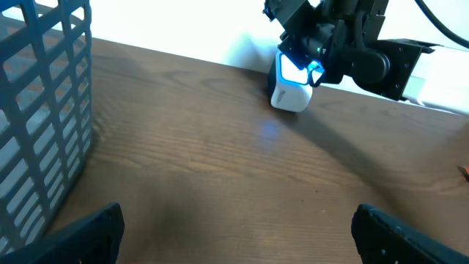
**Question:** What is the lateral distance, with direction, from the gripper tips to the large grey plastic basket at (62, 140) (cm)? Tell me briefly.
**Answer:** 15.9 centimeters left.

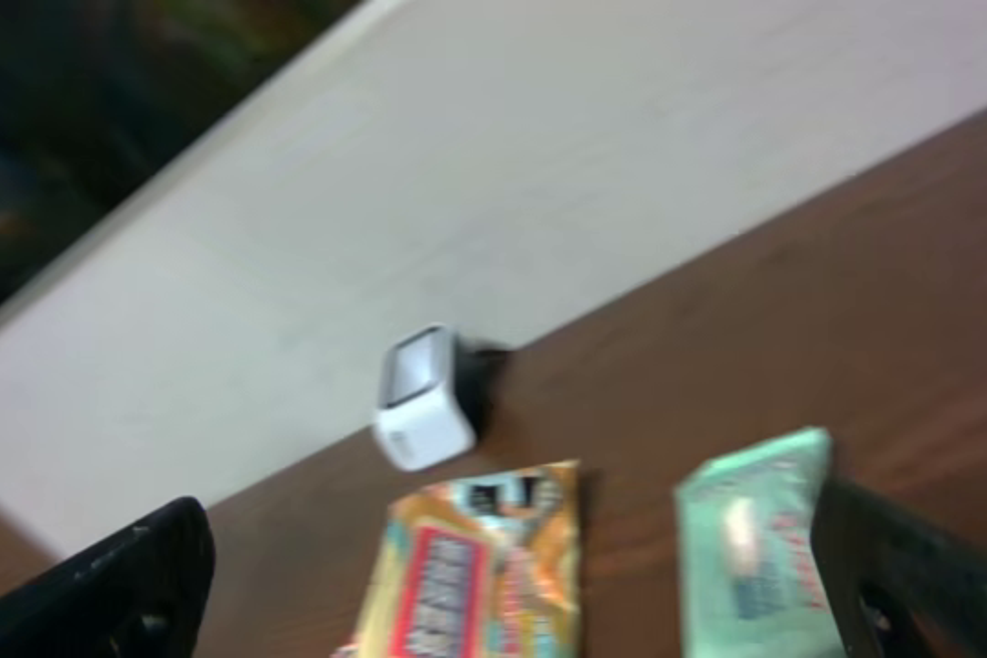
**Question:** What is the lateral distance, with direction, from the gripper tips to the green packet at (757, 613) (cm)? Tell me briefly.
**Answer:** 10.3 centimeters right.

